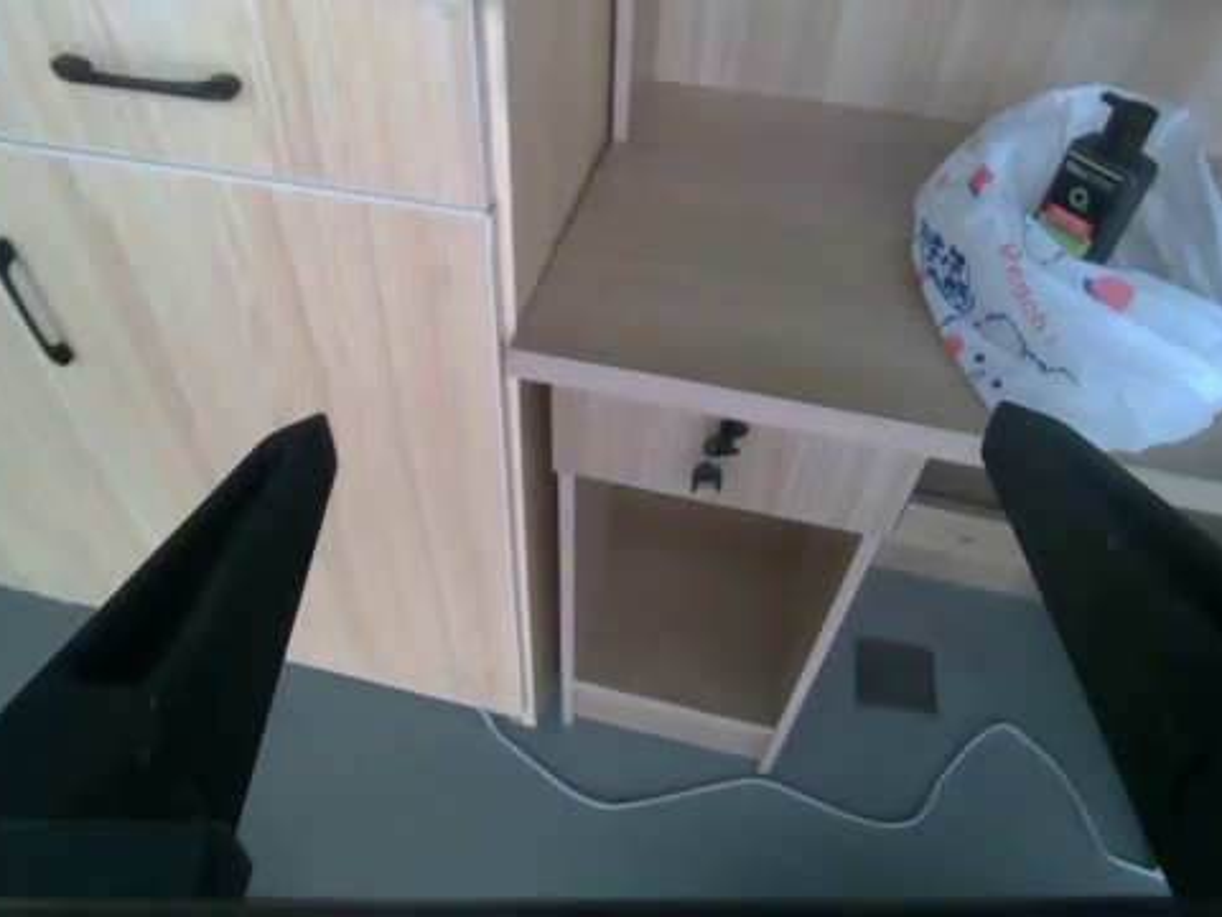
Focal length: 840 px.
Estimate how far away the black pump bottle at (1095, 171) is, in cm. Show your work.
Actual size ≈ 6.0 cm
Endpoints: (1064, 154), (1142, 197)
Apparent size = √((1142 − 1064)² + (197 − 154)²) = 89 px
Distance = focal length × actual size / apparent size = 840 × 6.0 / 89 = 56.6 cm
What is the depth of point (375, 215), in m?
0.511
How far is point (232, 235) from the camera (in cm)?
54.5
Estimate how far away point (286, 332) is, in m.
0.600
